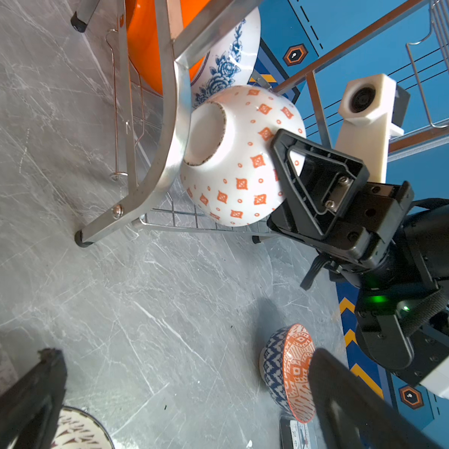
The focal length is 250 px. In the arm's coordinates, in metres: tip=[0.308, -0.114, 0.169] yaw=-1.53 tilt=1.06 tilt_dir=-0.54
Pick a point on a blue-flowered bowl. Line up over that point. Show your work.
Blue-flowered bowl: pixel (228, 57)
Going straight down, the gripper lands at: (45, 342)
Gap right in the picture ≈ 0.079 m
Gap up in the picture ≈ 0.236 m
Picture right, in the arm's axes = (cos(yaw), sin(yaw)) = (cos(-1.53), sin(-1.53)) = (0.041, -0.999)
Picture up, in the arm's axes = (-sin(yaw), cos(yaw)) = (0.999, 0.041)
Move = gap right * picture right + gap up * picture up = 0.079 * (0.041, -0.999) + 0.236 * (0.999, 0.041) = (0.239, -0.069) m
Goal = tip + move = (0.308, -0.114) + (0.239, -0.069) = (0.547, -0.183) m
Length of the move = sqrt(0.239^2 + (-0.069)^2) = 0.249 m
Lined up before moving (within 0.02 m)? 0.249 >= 0.02, so no
